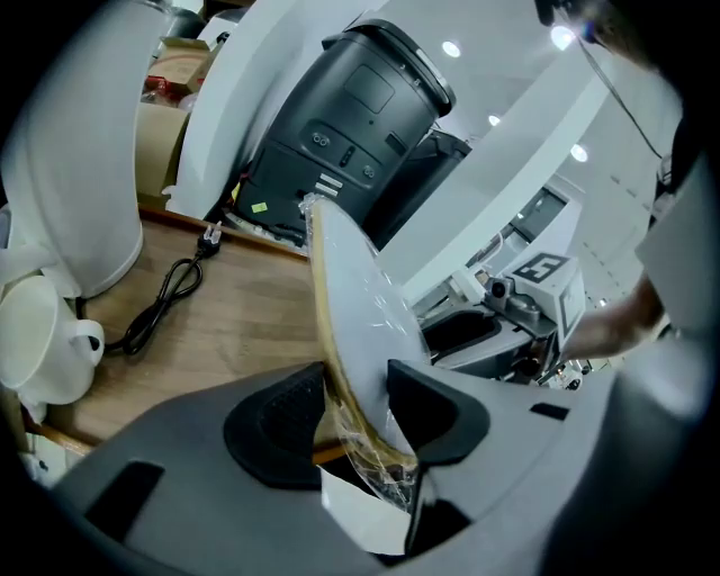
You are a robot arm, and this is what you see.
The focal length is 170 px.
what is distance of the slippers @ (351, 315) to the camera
0.113 m.
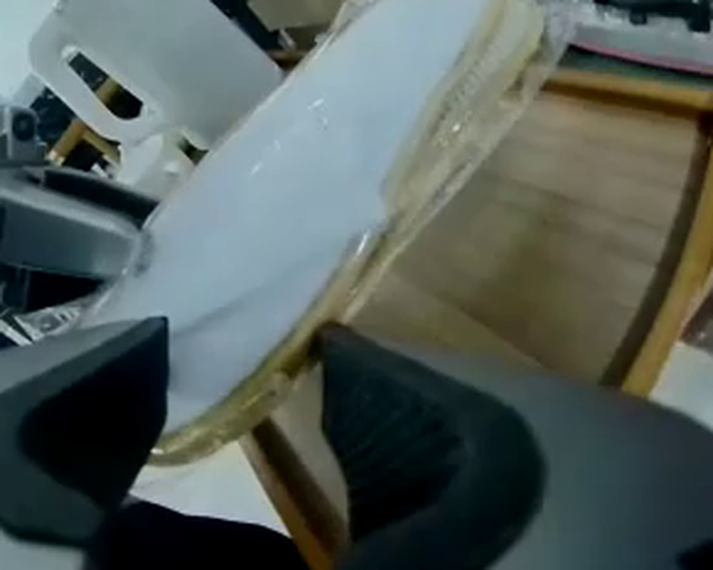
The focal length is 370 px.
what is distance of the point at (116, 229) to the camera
0.126 m.
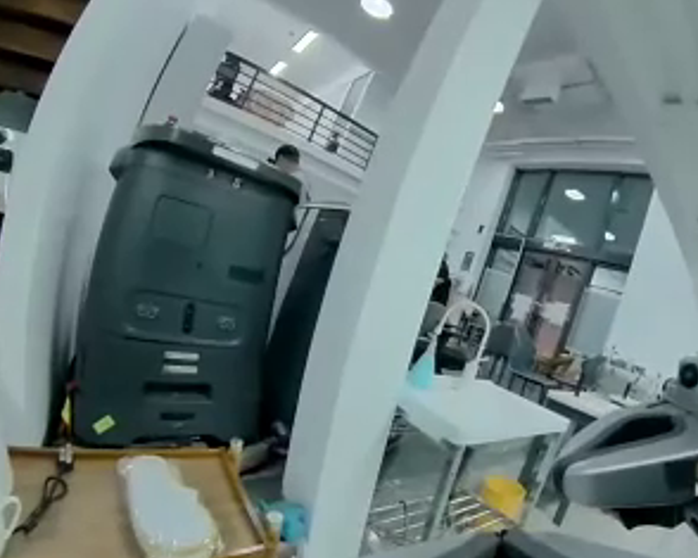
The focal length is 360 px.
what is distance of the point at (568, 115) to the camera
5.244 m.
